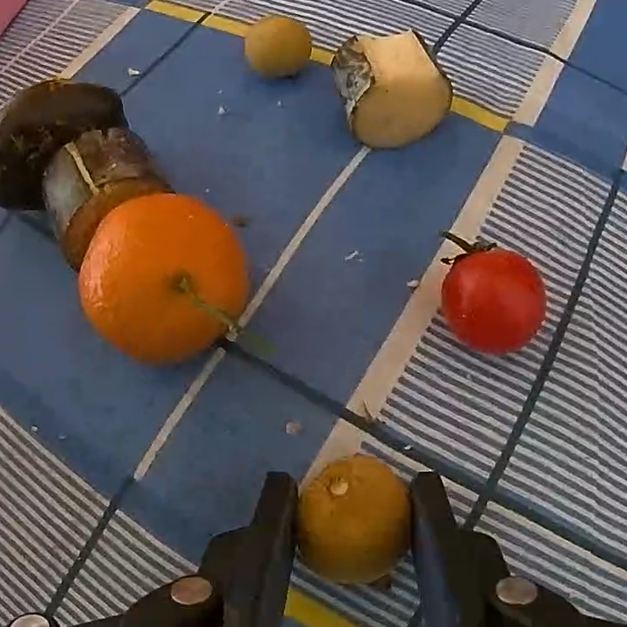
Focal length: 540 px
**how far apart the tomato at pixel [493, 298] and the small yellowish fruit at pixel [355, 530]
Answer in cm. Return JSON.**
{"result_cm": 6.2}

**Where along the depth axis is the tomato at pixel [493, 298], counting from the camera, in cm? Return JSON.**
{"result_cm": 12.4}

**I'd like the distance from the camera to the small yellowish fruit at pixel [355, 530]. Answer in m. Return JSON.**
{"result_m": 0.105}

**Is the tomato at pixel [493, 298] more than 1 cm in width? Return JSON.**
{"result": true}

